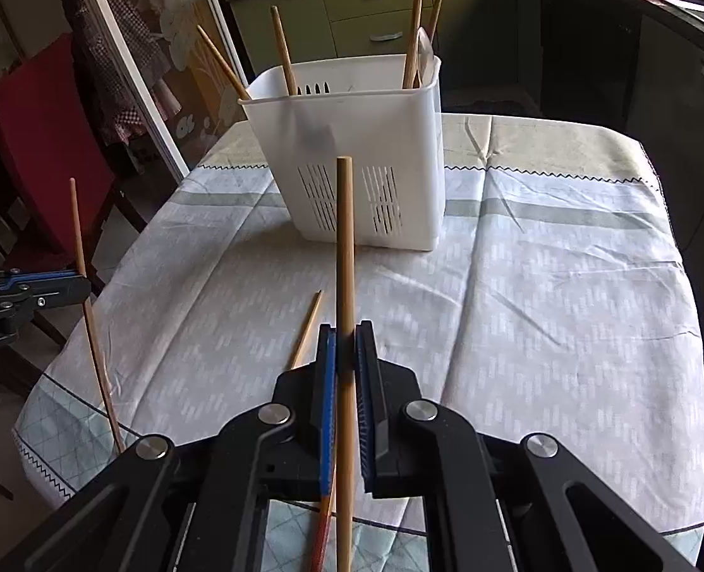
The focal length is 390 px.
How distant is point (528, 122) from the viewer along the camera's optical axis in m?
0.42

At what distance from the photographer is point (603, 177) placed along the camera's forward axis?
0.34 metres

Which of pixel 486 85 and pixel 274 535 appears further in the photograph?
pixel 486 85

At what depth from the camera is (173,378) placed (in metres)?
0.31

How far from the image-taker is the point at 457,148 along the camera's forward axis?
0.41 metres

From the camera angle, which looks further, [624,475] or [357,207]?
[357,207]

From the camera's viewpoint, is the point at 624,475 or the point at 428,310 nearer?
the point at 624,475

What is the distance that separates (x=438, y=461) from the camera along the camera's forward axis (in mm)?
65

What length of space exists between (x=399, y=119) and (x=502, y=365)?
18.1 centimetres

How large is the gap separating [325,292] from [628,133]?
3.508 ft

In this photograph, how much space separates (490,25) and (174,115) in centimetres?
138.5

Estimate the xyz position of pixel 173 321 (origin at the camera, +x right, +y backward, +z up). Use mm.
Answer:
(-169, -343, -37)

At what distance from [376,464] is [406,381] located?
2.9cm

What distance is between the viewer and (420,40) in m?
0.22

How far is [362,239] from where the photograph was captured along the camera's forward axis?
0.34 metres

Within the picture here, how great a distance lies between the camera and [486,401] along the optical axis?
24.7 cm

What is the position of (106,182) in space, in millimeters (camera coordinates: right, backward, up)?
(-845, -1112, 334)

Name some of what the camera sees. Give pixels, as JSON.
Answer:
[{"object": "white slotted utensil holder", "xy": [361, 155]}, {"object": "lighter wooden chopstick", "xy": [343, 244]}]
